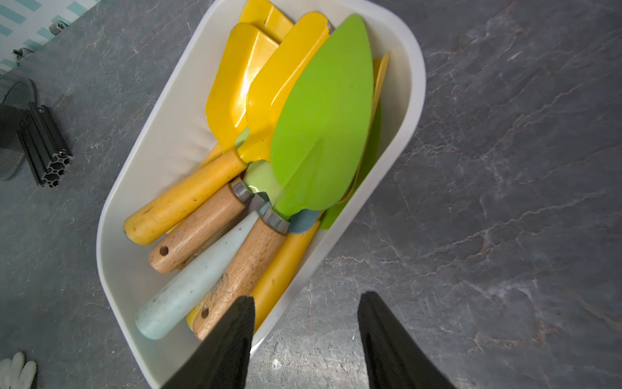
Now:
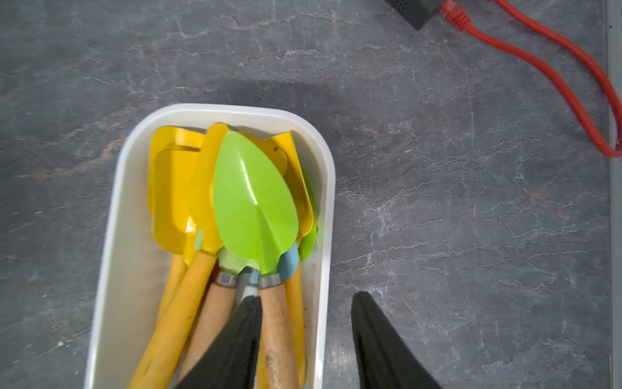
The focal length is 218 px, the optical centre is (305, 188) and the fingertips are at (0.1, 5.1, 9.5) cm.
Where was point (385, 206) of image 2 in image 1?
[496, 150]
